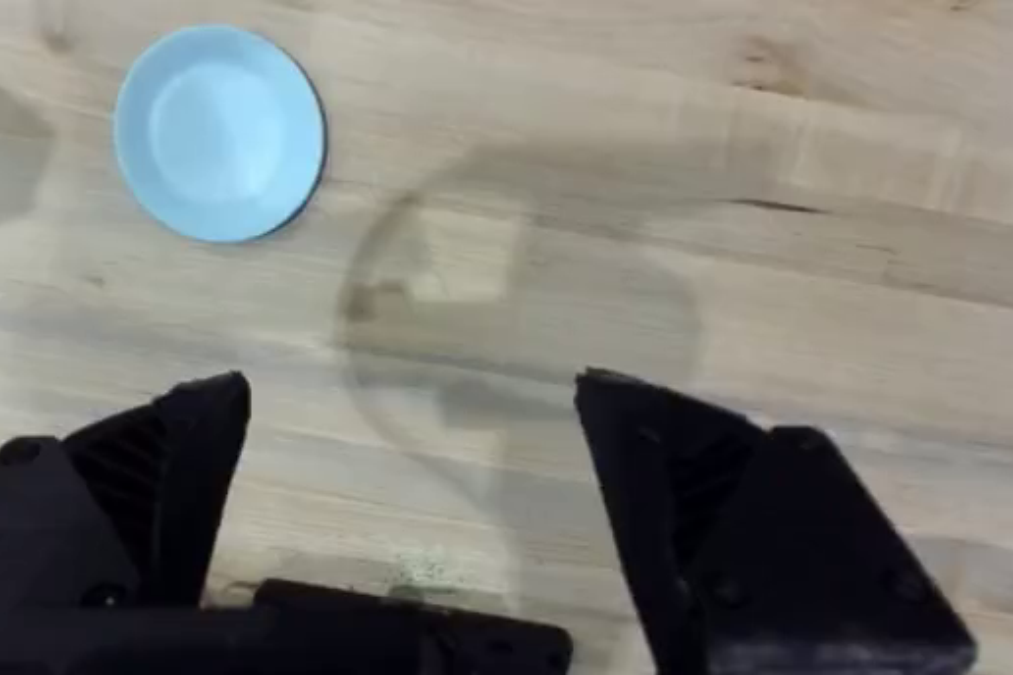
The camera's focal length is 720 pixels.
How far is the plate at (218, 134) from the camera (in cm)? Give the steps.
Physical span ~ 11.8 cm
Opposite edges: (112, 133), (326, 133)
Apparent span = 326 - 112 = 214 px
Depth = focal length * physical span / apparent span = 720 * 11.8 / 214 = 39.7 cm
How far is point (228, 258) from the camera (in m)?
0.413
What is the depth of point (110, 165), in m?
0.405
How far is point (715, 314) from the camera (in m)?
0.411
